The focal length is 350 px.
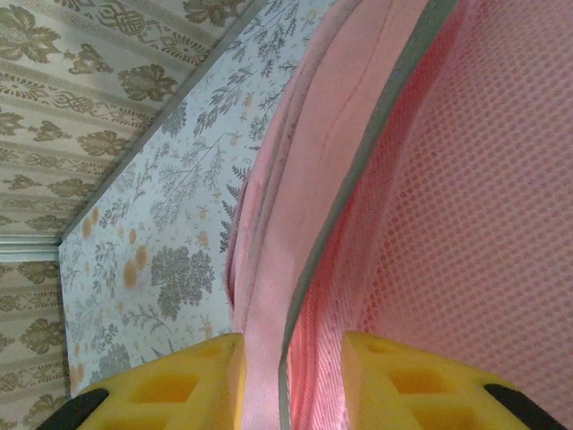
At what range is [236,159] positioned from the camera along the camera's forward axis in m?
0.36

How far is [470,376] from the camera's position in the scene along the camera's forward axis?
6.6cm

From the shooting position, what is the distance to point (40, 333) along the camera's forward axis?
2.222ft

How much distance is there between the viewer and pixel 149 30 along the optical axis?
379 millimetres

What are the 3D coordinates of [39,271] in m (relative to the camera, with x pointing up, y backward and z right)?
(-0.119, -0.722, -0.521)

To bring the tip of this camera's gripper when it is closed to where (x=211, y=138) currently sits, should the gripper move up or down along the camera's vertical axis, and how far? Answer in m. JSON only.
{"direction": "up", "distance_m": 0.120}

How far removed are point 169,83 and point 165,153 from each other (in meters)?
0.09

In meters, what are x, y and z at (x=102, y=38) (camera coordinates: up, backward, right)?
(0.189, -0.372, -0.201)

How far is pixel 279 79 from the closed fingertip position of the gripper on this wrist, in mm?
281

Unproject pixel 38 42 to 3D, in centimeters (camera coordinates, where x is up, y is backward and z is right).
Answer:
(17.7, -35.6, -25.9)

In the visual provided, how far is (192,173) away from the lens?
1.332 feet

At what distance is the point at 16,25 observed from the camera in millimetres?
335

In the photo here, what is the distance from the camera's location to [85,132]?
0.49m

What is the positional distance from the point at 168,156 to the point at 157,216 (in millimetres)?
79

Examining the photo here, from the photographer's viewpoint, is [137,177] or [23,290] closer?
[137,177]

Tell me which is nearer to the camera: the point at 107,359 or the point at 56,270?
the point at 107,359

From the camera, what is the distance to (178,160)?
0.43 meters

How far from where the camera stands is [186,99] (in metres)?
0.42

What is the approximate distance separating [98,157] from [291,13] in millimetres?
394

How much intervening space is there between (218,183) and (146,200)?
0.16 m

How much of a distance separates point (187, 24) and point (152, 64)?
6.9cm

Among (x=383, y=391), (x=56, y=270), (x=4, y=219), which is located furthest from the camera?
(x=56, y=270)

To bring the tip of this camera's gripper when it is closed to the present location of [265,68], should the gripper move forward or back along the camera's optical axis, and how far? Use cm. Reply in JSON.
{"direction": "forward", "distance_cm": 24.4}

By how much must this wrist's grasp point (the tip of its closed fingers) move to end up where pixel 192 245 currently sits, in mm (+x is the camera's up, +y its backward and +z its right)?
(0, -306, -112)

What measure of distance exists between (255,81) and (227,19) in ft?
0.35

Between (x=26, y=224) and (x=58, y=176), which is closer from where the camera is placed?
(x=58, y=176)

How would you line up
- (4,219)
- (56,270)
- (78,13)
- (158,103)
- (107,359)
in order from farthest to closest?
1. (56,270)
2. (4,219)
3. (107,359)
4. (158,103)
5. (78,13)
